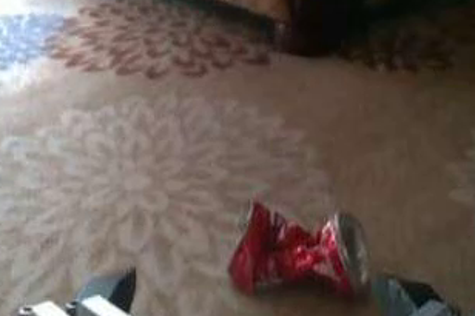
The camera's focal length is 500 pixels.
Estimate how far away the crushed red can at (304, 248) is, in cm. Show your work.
Actual span: about 10.8 cm
Opposite edges: (237, 246), (366, 251)
Apparent span = sqrt((366 - 237)^2 + (251 - 246)^2) = 129 px
Depth = focal length * actual span / apparent span = 500 * 10.8 / 129 = 41.9 cm
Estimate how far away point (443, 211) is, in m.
0.502
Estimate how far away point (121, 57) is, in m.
0.912
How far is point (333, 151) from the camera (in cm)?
61.2
